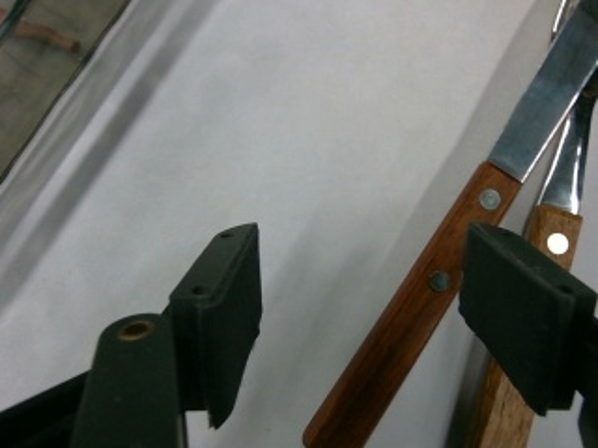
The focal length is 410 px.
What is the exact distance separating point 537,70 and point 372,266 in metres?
0.09

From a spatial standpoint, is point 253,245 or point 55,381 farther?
point 55,381

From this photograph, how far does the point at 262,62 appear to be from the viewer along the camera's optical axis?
0.458ft

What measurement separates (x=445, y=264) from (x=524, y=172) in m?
0.04

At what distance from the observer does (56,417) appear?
0.207 feet

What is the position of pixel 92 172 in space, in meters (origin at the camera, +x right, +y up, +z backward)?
(-0.068, 0.017, -0.139)

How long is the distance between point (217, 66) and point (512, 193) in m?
0.10

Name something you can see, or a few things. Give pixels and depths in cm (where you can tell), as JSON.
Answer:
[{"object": "fork", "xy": [561, 219], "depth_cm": 11.5}, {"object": "knife", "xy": [456, 262]}]

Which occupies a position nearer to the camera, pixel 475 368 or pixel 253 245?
pixel 253 245

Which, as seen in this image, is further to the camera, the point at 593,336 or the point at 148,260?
the point at 148,260

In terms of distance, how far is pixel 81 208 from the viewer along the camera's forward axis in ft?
0.45

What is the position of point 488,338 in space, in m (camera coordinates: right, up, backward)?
(0.039, -0.024, -0.081)

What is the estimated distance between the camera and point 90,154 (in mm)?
140

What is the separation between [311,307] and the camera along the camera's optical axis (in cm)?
12.8

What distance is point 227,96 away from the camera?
139mm

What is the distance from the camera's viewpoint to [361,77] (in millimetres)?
136

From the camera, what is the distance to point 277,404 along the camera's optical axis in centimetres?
12.5
